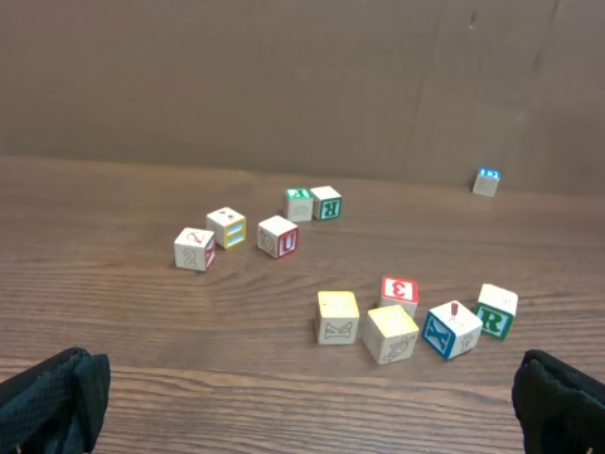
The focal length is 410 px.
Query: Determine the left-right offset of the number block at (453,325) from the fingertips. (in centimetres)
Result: Just about 12.1 centimetres right.
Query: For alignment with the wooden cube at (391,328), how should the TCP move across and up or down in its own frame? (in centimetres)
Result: Move the gripper 7.1 centimetres right and 13.0 centimetres down.
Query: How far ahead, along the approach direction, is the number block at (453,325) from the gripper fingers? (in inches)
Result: 7.0 inches forward.
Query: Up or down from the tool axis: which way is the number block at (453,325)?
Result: Go down.
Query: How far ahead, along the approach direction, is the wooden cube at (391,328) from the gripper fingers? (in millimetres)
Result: Approx. 172 millimetres.
